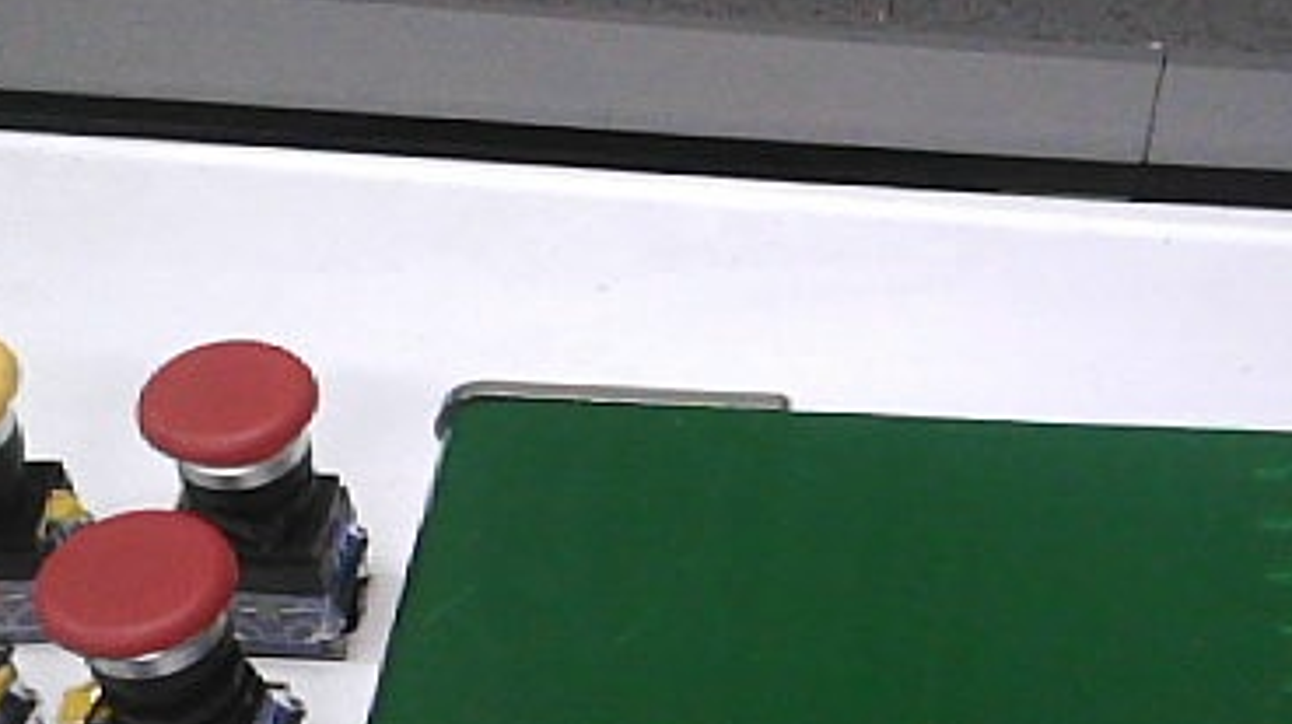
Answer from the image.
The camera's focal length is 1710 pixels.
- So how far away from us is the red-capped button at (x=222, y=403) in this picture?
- 374 mm
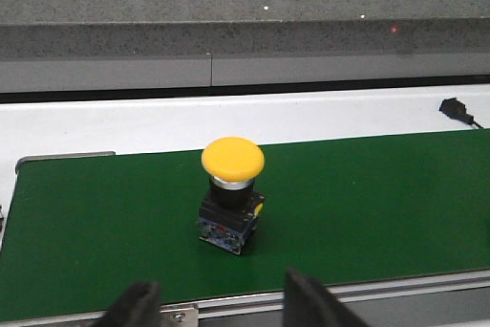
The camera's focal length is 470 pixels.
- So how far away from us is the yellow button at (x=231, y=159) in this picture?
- 279 mm
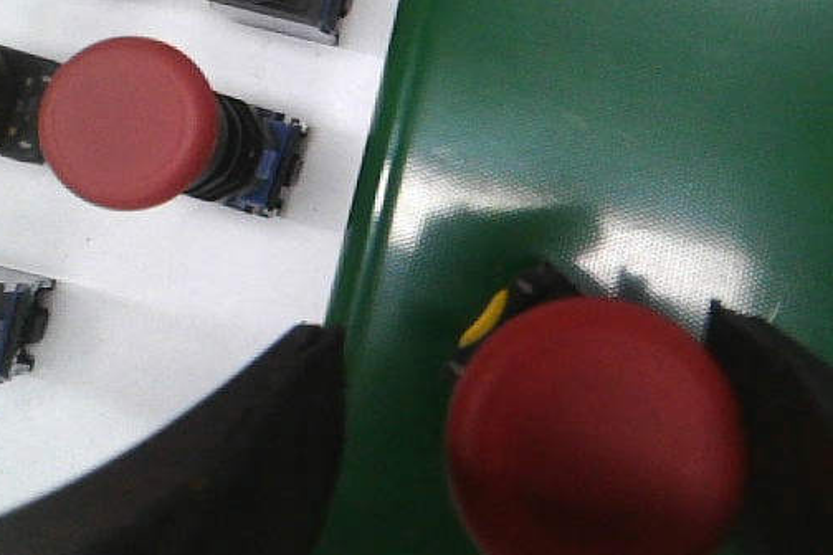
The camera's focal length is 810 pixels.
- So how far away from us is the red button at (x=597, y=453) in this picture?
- 101 mm
